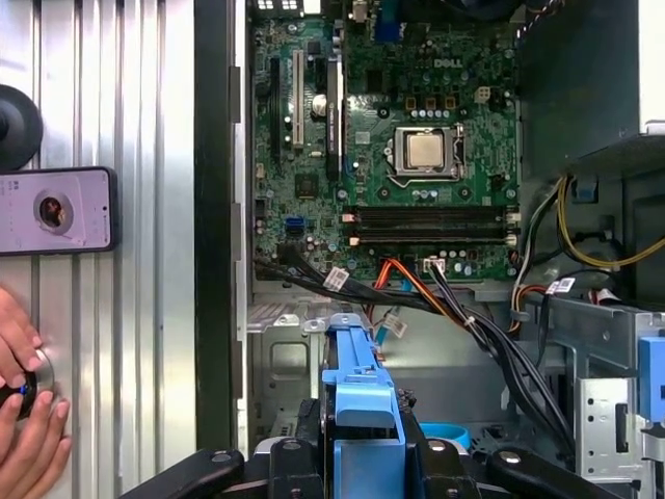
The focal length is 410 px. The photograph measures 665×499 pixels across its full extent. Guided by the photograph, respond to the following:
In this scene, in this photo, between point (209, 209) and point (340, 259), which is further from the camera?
point (340, 259)

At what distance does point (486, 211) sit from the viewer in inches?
14.79

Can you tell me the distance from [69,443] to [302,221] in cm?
31.0

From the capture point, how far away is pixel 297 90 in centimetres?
37.1

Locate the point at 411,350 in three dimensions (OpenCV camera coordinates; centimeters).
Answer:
(7.7, 9.4, 39.8)

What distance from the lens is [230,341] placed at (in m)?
0.222

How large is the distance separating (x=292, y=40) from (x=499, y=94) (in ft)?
0.654

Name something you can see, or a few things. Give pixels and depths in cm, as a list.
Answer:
- phone [57, 211]: 38.0 cm
- disk [363, 399]: 12.4 cm

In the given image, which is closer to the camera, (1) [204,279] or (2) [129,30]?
(1) [204,279]

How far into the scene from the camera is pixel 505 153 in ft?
1.254

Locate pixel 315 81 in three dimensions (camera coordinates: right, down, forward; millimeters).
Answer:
(-16, -158, 375)

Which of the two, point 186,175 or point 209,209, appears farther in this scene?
point 186,175

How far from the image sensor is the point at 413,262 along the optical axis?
36.4 cm

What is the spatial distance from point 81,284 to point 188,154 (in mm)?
162

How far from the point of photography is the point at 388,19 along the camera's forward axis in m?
0.356

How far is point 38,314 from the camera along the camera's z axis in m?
0.393

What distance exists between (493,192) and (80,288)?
403 mm

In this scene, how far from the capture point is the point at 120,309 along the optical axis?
39.3 centimetres
